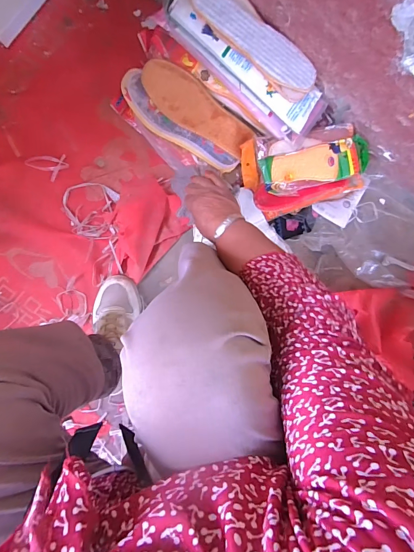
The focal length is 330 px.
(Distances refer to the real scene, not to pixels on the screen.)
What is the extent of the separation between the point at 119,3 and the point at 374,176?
2.046 ft

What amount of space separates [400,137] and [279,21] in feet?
0.95

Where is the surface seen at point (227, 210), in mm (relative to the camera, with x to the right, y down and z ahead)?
(32, -106, 520)

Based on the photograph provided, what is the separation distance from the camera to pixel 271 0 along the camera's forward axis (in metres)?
0.47

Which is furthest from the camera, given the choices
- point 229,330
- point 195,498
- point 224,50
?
point 224,50

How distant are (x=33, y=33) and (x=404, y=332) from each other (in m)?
0.97

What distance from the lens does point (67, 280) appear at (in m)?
0.68

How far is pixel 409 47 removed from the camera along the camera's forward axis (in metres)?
0.42

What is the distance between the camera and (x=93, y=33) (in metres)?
0.62

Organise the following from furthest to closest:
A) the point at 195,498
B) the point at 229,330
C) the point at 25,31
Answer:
the point at 25,31 > the point at 229,330 > the point at 195,498

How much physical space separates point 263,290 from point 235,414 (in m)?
0.17

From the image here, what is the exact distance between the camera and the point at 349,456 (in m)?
0.18

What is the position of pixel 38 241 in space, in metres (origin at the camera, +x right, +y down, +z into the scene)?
(-0.348, -0.073, 0.659)

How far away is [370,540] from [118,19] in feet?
2.69

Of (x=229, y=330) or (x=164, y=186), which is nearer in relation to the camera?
(x=229, y=330)

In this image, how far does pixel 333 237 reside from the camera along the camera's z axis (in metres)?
0.70

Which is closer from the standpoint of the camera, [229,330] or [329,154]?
[229,330]

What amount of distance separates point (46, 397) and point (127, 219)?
1.155 feet

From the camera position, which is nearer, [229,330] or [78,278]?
[229,330]

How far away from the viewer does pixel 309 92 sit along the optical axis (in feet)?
1.83

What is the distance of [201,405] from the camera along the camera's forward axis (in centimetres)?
21.8

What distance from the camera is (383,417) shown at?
0.706 feet

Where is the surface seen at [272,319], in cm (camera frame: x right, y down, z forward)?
(6.9, 4.5, 35.5)
